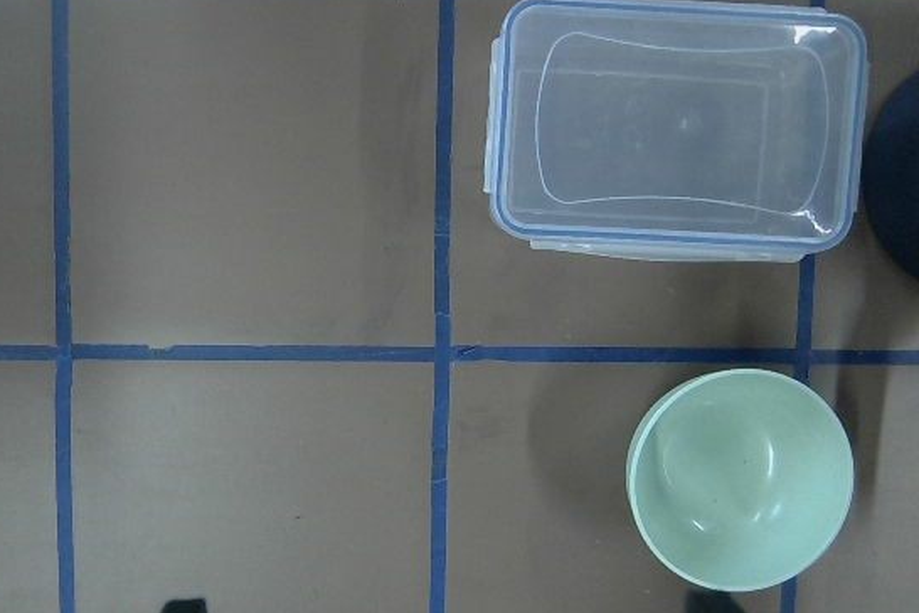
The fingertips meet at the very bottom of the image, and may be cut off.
Straight-line range from the fingertips to the container located at column 662, row 128: 35.4 centimeters.
In the pointing direction, the distance still to close between the jaws and the green bowl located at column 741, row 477 is 34.9 centimeters.
